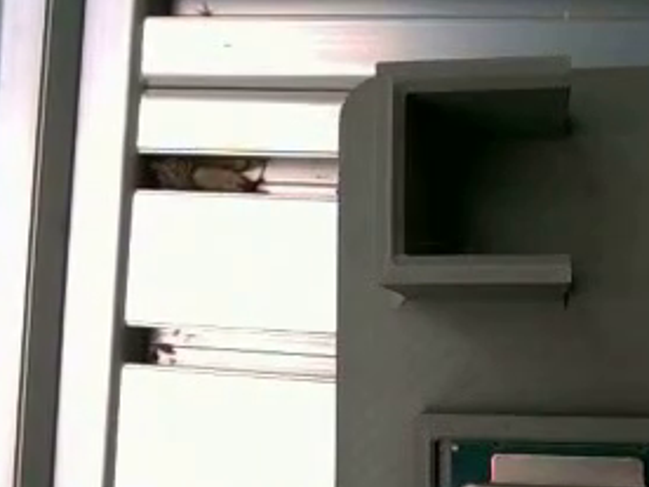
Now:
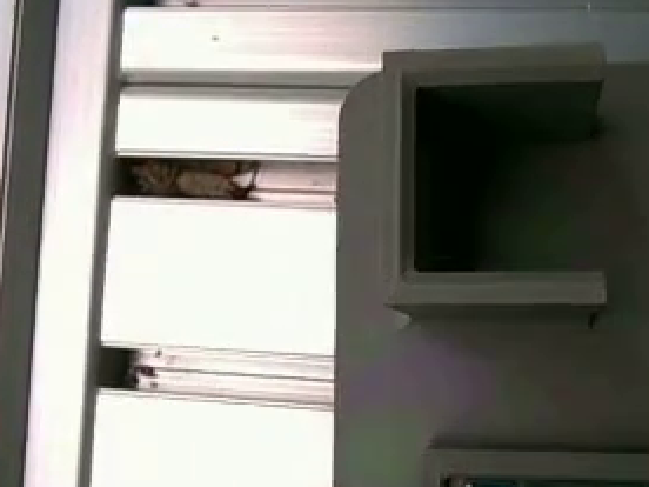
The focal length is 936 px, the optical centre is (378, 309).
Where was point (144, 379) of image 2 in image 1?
[164, 356]
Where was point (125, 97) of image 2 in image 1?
[146, 99]
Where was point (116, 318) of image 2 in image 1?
[138, 301]
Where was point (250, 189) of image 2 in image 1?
[259, 182]
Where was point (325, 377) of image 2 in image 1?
[328, 352]
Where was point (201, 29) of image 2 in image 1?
[214, 37]
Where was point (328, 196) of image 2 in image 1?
[329, 188]
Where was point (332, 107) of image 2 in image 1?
[333, 107]
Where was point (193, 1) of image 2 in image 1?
[207, 11]
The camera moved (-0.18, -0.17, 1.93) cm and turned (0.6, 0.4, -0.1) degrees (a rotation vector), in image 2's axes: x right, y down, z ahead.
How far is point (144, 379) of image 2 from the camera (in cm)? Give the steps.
Same point in image 1: (164, 356)
Lens distortion: small
Without the rotation = (164, 356) rotated by (-0.6, -0.4, 0.1) degrees = (157, 366)
Disparity in x = 157 - 144 = 13 px
Pixels from centre = 157 - 378 = -221 px
Depth = (focal length · move right - pixels from centre · move ahead) / disparity = (936 · (-0.18) - (-221) · 1.93) / 13 = (-168.48 - (-426.53)) / 13 = 258.05 / 13 = 19.9 cm
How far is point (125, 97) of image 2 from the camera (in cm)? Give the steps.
Same point in image 1: (146, 99)
Lens distortion: small
Without the rotation = (146, 99) rotated by (-0.6, -0.4, 0.1) degrees = (140, 109)
Disparity in x = 140 - 125 = 15 px
Pixels from centre = 140 - 378 = -238 px
Depth = (focal length · move right - pixels from centre · move ahead) / disparity = (936 · (-0.18) - (-238) · 1.93) / 15 = (-168.48 - (-459.34)) / 15 = 290.86 / 15 = 19.4 cm
